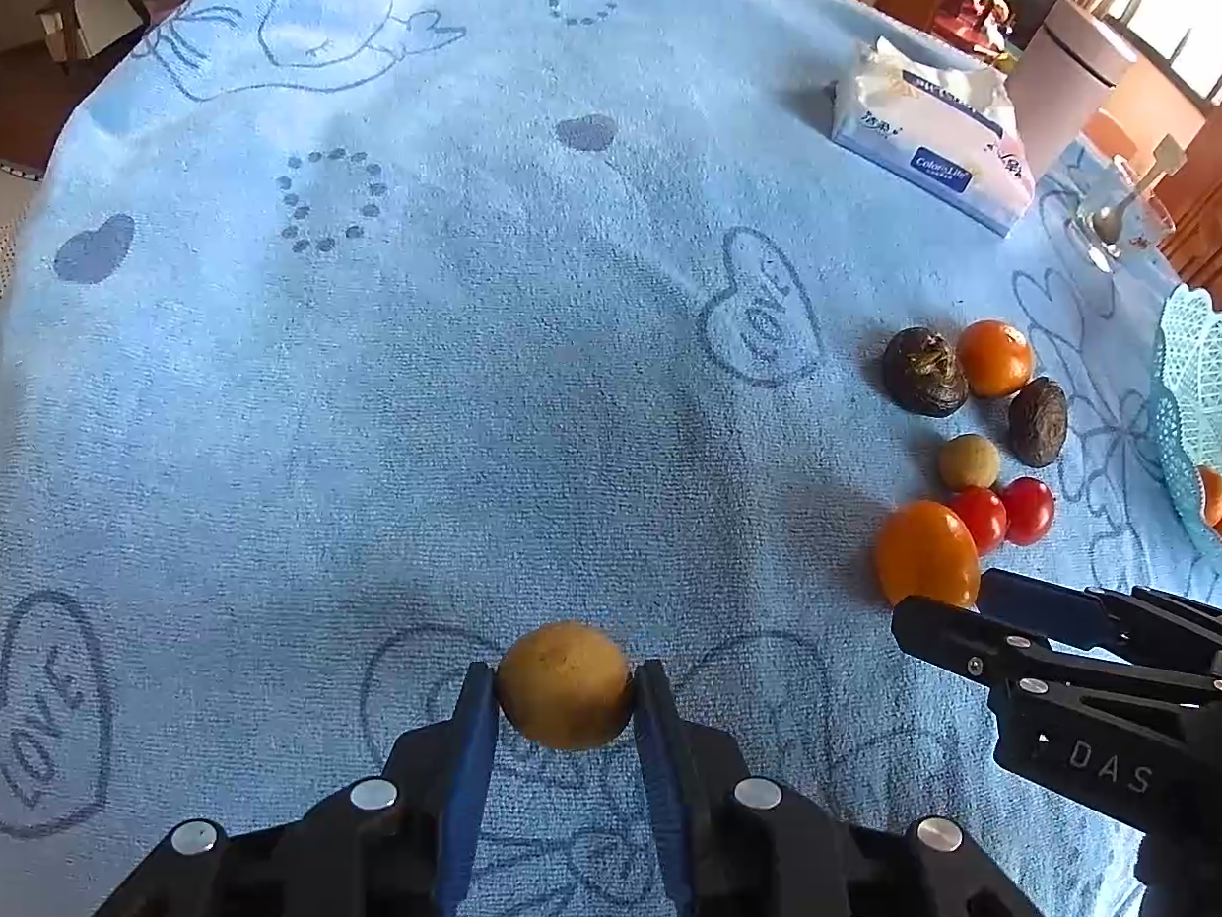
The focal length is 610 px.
What's the range from the camera to the orange fruit located at <994, 352>? -> 8.1in
Determine whether the small tan-yellow round fruit located at <562, 685> is wider than 2in. Answer yes or no. -> No
Report the depth value at the small tan-yellow round fruit located at <562, 685>. -> 4.3in
What distance is there between the orange fruit located at <994, 352> and the small tan-yellow round fruit located at <562, 685>? -> 9.3in
